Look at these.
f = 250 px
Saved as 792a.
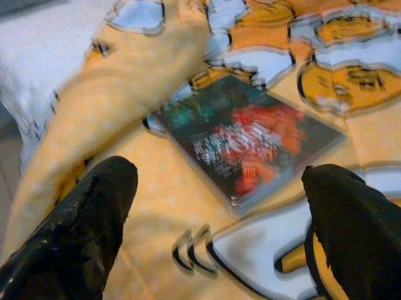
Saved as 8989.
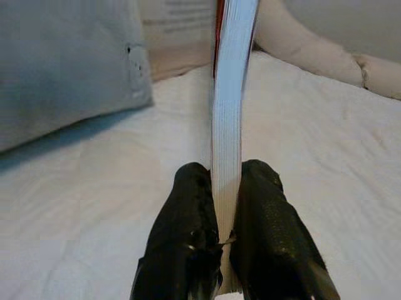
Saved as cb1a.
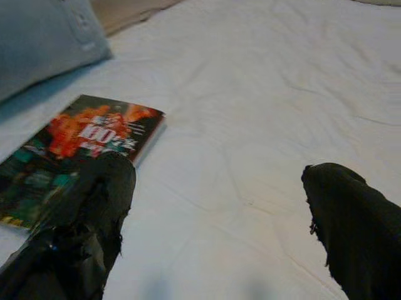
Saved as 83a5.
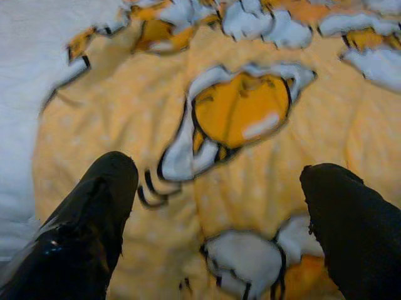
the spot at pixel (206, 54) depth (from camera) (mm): 388
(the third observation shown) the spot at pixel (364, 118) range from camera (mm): 407
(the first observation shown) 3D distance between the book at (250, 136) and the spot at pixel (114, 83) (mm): 205
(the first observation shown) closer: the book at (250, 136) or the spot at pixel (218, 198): spot at pixel (218, 198)
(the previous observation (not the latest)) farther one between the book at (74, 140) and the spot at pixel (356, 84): spot at pixel (356, 84)
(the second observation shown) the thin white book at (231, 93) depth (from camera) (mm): 78
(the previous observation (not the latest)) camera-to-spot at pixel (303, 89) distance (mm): 454
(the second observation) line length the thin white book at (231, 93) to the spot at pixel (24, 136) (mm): 343
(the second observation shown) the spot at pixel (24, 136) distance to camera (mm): 327
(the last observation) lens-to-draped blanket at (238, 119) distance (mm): 302
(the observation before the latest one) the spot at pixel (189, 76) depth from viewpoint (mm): 460
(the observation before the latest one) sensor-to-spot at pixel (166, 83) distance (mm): 444
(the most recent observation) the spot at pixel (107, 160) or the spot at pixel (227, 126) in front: spot at pixel (107, 160)
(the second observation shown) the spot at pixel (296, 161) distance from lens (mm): 482
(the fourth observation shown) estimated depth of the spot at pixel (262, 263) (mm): 270
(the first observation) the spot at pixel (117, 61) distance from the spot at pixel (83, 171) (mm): 173
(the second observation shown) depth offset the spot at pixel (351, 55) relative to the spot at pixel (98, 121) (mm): 552
